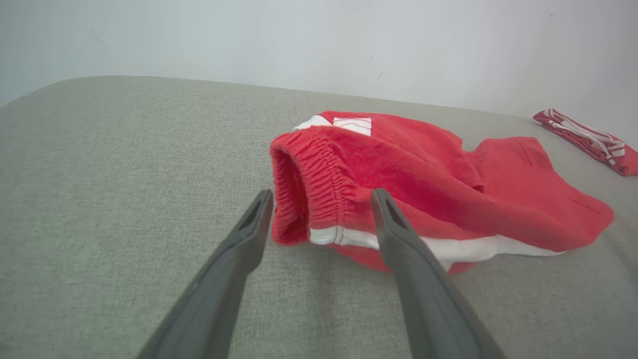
Which is farther away in this picture, the point at <78, 107> or the point at <151, 17>? Reply in plain English. I'd go with the point at <151, 17>.
Tell me the distance from the viewpoint to the point at <131, 64>. Reply in plain English. Looks like 472 millimetres.
How far away does the point at <107, 48> sit from the point where this was shot? Reply in plain English. It's about 448 millimetres away.
How far off is the point at <178, 162> from whoever took this picture? Reply in plain English. It's roughly 202 millimetres from the lens.
Where along the depth axis is the point at <573, 208>, counting from the camera? Reply in plain English. The point at <573, 208> sits about 227 millimetres away.
Roughly how far is the point at <178, 162> from the point at <143, 290> in the actual scene? Reply in plain English. Somewhere around 109 millimetres.
